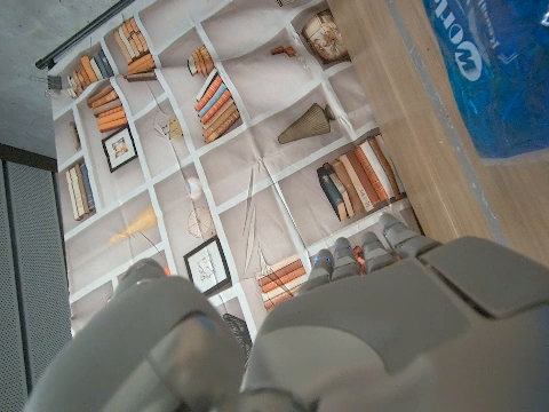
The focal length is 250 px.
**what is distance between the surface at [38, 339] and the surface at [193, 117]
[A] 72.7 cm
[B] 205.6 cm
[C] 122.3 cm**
[C] 122.3 cm

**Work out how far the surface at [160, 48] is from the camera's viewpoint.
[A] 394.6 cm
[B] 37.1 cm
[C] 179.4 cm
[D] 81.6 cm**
[D] 81.6 cm

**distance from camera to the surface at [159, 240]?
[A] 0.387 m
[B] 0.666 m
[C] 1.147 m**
[B] 0.666 m

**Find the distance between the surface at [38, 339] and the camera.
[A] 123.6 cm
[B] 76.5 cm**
[A] 123.6 cm

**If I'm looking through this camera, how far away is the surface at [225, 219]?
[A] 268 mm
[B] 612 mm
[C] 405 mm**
[B] 612 mm

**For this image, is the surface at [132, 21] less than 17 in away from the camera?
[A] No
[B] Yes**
[A] No

